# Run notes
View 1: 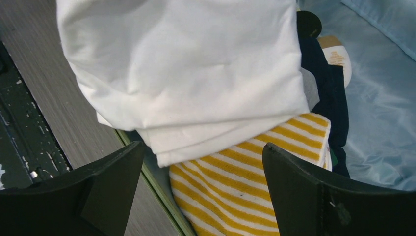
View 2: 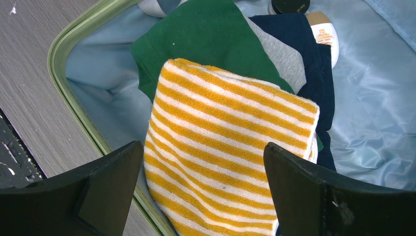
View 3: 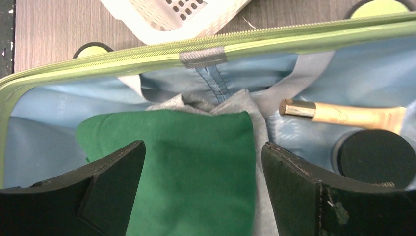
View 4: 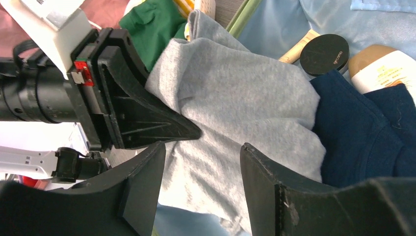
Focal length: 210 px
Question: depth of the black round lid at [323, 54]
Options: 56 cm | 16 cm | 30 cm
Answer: 30 cm

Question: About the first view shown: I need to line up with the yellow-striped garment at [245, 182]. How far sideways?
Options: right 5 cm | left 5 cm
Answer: right 5 cm

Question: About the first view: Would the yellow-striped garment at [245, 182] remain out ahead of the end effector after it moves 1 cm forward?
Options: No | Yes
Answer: Yes

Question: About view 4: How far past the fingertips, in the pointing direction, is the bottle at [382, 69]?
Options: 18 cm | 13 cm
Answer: 13 cm

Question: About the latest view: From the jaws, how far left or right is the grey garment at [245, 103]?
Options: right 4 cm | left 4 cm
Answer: right 4 cm

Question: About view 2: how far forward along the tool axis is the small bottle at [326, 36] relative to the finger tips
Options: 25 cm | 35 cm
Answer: 25 cm

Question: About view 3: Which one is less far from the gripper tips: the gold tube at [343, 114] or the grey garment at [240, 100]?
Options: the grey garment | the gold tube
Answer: the grey garment

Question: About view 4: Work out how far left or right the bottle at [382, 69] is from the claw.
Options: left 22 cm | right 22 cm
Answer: right 22 cm

